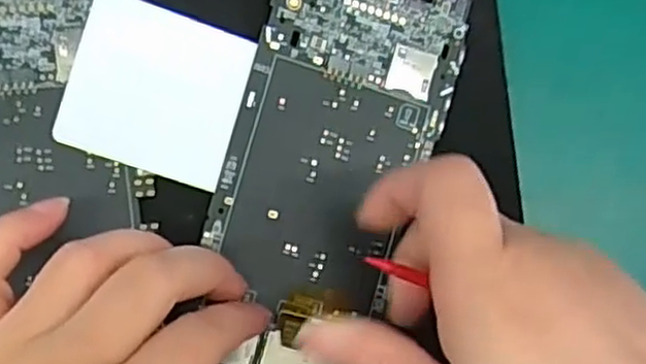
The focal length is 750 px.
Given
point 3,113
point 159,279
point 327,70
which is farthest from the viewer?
point 327,70

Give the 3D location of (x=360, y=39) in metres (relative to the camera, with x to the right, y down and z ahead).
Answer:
(0.013, -0.050, 0.275)

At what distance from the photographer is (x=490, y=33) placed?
0.287 metres

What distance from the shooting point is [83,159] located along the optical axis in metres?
0.254

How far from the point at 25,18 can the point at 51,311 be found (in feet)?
0.344

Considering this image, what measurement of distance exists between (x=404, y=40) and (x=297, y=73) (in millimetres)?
41

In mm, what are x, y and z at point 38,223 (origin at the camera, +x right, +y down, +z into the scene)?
(-86, 12, 222)

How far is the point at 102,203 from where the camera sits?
0.831ft

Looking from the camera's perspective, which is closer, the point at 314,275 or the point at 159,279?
the point at 159,279

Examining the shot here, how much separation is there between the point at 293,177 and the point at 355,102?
1.39 inches

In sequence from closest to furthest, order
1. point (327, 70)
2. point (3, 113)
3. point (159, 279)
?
point (159, 279)
point (3, 113)
point (327, 70)

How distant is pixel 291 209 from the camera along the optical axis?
0.266m

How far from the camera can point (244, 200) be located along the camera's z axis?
26.2cm

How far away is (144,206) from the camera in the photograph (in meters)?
0.257

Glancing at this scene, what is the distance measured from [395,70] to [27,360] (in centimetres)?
15.9

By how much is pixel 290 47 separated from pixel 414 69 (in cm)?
4.5

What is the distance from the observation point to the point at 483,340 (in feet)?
0.645

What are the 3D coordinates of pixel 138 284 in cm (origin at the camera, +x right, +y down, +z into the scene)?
(-5.2, 2.9, 20.9)

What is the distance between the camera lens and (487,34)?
0.941 feet

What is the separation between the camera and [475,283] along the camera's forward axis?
0.200 m

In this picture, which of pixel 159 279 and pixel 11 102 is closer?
pixel 159 279

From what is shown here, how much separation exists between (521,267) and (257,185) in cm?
10.0
